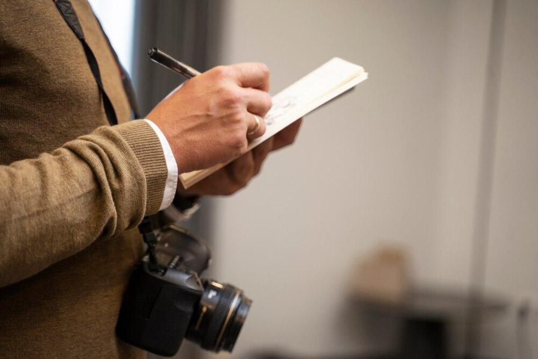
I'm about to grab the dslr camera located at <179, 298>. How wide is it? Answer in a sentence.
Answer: Width-wise, the dslr camera located at <179, 298> comes in at 149mm.
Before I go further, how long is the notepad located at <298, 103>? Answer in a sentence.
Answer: The maximum extent of the notepad located at <298, 103> is roughly 221mm.
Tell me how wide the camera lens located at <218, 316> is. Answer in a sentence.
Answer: Side to side, the width of the camera lens located at <218, 316> is about 70mm.
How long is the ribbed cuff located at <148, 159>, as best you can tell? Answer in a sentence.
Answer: At its longest, the ribbed cuff located at <148, 159> measures roughly 81mm.
